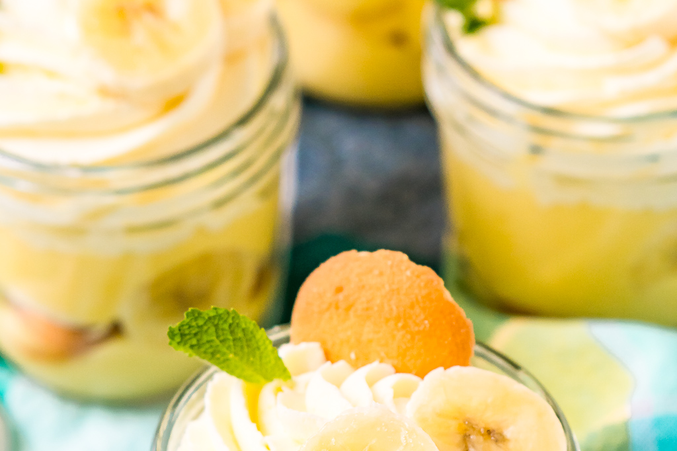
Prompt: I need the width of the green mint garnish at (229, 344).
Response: Around 1.2cm

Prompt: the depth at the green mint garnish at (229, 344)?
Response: Around 40.4cm

